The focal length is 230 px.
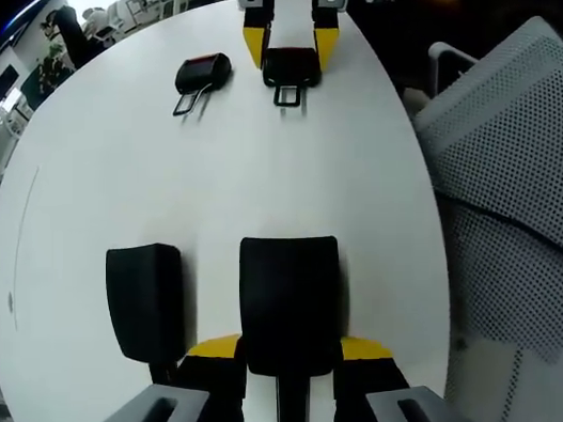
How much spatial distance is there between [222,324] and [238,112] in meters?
0.17

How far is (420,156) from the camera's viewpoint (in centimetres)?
15.7

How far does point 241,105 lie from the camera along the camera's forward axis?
0.618 ft

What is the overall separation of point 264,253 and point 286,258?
0.43 inches

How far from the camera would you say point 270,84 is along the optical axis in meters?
0.19

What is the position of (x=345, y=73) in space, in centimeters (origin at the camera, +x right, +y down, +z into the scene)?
(6.5, -14.4, 19.8)

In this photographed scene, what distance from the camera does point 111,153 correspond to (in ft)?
0.62

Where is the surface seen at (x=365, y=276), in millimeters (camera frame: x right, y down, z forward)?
(53, 40, 130)

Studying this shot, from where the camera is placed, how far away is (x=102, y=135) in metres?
0.20

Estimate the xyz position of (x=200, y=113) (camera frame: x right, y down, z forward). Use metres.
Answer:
(-0.076, -0.092, 0.190)

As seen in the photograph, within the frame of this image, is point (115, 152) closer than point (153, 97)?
Yes

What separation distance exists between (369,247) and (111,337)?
0.21 m

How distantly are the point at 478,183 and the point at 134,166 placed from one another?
29.2 cm

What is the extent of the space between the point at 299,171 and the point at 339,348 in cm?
11.6

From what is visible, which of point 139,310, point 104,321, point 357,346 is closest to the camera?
point 357,346

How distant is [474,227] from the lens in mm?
126

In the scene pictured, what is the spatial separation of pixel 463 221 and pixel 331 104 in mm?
148

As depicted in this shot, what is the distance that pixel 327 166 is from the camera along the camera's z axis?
159mm

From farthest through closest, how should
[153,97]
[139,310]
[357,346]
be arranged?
[153,97] → [139,310] → [357,346]

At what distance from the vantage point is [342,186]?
15.2cm

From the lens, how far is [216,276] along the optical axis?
0.451ft

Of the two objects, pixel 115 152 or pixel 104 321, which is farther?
pixel 115 152

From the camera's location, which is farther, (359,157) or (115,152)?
(115,152)
